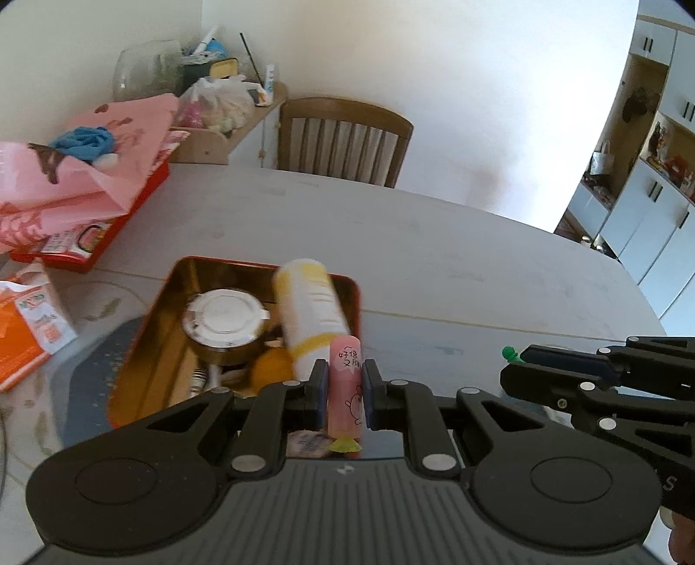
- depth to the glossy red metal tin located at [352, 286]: 30.6 centimetres
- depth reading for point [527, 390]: 12.6 centimetres
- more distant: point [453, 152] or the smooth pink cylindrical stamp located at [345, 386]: point [453, 152]
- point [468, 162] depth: 114.6 centimetres
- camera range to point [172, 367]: 27.0 centimetres
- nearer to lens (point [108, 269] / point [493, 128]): point [108, 269]
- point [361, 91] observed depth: 98.4 centimetres
